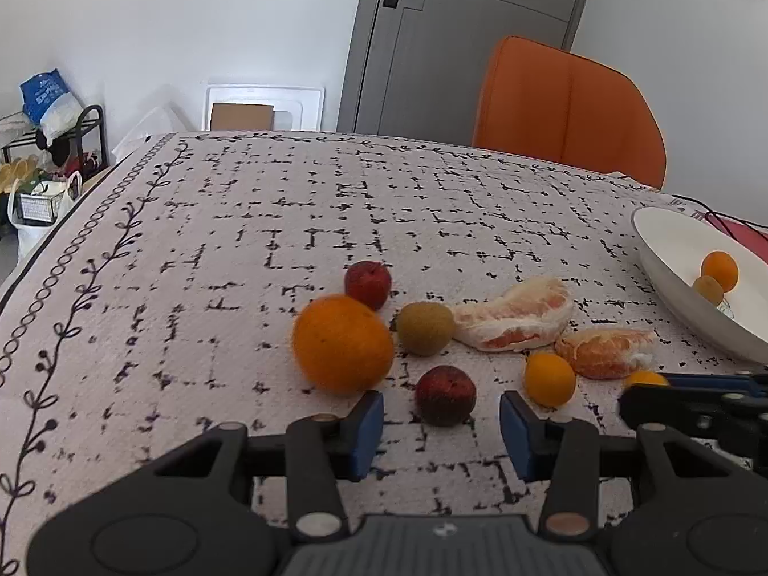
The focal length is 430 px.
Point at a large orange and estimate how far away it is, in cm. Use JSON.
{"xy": [343, 344], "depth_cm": 15.5}
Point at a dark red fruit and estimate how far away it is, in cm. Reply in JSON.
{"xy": [446, 394], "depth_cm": 16.4}
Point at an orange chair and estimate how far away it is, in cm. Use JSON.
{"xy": [568, 108], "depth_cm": 77.1}
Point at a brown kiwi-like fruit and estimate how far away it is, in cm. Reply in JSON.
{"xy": [426, 327], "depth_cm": 19.3}
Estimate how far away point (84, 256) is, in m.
0.188
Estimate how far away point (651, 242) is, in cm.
33.6
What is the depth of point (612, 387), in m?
0.211
